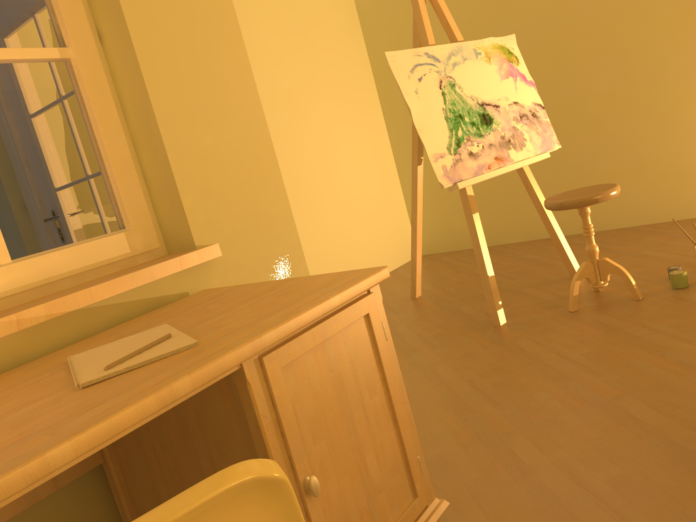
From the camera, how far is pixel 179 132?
6.05 feet

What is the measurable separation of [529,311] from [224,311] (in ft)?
6.97

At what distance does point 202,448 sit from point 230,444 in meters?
0.09

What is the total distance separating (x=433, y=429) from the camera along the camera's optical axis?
212 cm

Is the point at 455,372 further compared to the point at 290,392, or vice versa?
the point at 455,372

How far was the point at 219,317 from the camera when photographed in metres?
1.32

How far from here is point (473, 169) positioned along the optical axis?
3054mm

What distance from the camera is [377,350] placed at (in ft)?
4.46

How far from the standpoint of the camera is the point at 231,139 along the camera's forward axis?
201 cm

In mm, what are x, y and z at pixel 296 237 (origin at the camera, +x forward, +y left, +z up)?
(2203, 188, 86)

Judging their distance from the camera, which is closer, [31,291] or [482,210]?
[31,291]

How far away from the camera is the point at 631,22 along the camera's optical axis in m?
4.02

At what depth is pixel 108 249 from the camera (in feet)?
5.76

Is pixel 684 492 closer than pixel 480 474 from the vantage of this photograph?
Yes

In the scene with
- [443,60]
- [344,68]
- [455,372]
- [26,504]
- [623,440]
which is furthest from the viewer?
[344,68]

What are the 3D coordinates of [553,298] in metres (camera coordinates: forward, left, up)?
(3.22, -1.10, -0.20)

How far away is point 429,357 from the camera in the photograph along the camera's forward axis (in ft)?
9.29

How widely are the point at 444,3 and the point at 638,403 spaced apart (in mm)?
2333

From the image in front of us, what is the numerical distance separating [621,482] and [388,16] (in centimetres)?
435

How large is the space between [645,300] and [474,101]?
1.31 metres

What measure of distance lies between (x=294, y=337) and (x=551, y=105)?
3.90 m

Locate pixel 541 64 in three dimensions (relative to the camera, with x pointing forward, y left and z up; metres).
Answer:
(4.43, -1.42, 1.44)

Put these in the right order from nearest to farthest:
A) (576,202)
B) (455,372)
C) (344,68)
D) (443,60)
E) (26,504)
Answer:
(26,504), (455,372), (576,202), (443,60), (344,68)
